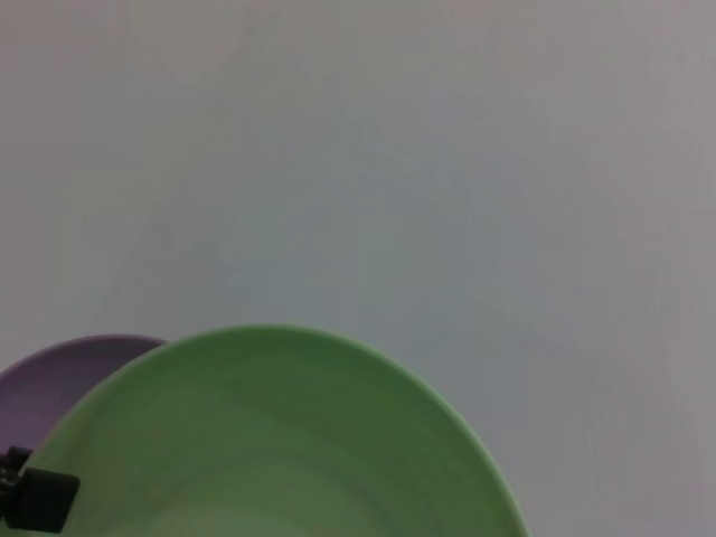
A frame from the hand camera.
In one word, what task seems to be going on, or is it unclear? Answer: Unclear
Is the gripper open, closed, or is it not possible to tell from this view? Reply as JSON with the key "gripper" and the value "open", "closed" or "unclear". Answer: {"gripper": "unclear"}
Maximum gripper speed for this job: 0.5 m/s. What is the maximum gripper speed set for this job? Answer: The maximum gripper speed is 0.5 m/s.
How far does the camera sit from point (x=2, y=357)? Answer in a sentence. Answer: In camera coordinates, point (x=2, y=357) has a depth of 0.611 m.
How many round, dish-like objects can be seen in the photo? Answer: Two round, dish-like objects can be seen.
Tell me which of the mint-green plate at (x=269, y=448) and point (x=114, y=195) sits nearer to the lens. Answer in a sentence. Answer: Of point (x=114, y=195) and the mint-green plate at (x=269, y=448), the one nearer the lens is the mint-green plate at (x=269, y=448).
